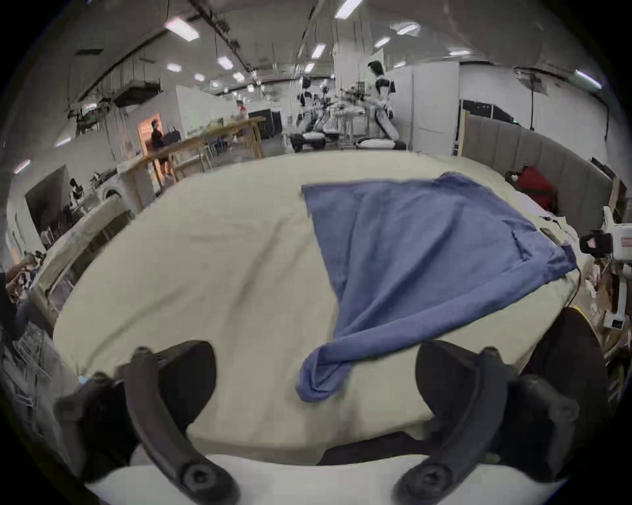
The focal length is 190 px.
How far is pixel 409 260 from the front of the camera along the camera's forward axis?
243mm

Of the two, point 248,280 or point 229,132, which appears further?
point 229,132

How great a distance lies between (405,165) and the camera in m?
0.698

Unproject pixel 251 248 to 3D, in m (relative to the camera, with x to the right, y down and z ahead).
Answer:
(-0.111, -0.009, 0.310)

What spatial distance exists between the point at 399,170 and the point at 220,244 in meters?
0.660

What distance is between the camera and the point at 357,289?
219mm

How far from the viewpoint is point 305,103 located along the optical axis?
2.763 meters

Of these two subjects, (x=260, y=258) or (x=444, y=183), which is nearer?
(x=260, y=258)

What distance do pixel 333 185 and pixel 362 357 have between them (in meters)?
0.401

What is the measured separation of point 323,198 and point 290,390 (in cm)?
37.1

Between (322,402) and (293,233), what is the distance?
26.7cm

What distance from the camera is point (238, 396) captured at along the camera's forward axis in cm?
13.5

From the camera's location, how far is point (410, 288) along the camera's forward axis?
216mm

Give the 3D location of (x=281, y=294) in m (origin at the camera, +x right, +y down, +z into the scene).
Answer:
(-0.044, 0.052, 0.229)

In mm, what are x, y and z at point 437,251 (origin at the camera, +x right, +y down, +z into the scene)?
(192, -3, 255)

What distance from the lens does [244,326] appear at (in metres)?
0.195

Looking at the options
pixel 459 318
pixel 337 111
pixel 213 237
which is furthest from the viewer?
pixel 337 111

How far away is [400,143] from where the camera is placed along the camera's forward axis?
2118 mm

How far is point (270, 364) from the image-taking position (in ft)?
0.534

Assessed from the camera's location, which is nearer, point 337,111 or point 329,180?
point 329,180

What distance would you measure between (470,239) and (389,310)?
0.231 meters

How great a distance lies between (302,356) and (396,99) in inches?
165.23

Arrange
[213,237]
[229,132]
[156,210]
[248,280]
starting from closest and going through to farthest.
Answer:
[248,280] < [213,237] < [156,210] < [229,132]
